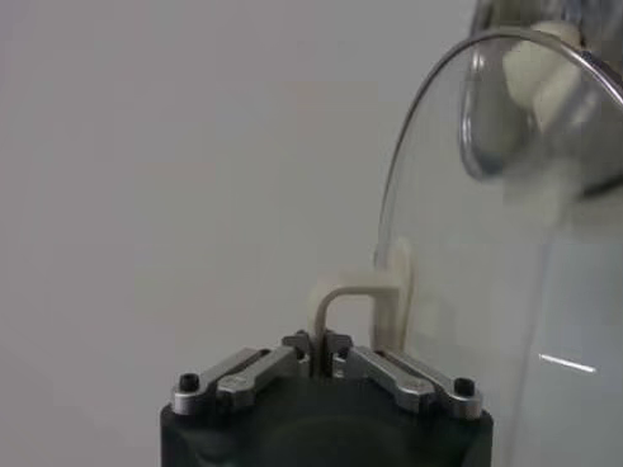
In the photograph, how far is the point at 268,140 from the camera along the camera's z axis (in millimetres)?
639

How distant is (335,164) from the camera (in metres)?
0.635

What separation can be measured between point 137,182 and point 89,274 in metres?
0.167

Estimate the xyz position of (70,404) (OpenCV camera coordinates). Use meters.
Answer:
(-0.387, 0.273, 0.650)

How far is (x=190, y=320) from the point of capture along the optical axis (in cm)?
64.3

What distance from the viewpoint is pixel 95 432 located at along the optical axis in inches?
25.50

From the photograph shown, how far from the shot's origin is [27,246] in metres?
0.652

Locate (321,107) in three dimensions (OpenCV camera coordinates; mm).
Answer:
(15, -191, 635)

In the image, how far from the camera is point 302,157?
0.637 m

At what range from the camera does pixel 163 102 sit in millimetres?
644

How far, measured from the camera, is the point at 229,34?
0.639 meters

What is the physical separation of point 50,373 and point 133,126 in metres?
0.418

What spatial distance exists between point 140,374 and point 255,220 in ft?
1.001

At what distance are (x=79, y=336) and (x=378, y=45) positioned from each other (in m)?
0.651

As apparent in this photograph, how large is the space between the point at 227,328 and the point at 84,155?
35.5 cm

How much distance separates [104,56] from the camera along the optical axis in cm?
64.6

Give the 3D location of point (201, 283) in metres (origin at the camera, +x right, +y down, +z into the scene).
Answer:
(-0.172, 0.078, 0.643)

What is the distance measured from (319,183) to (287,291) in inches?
6.72
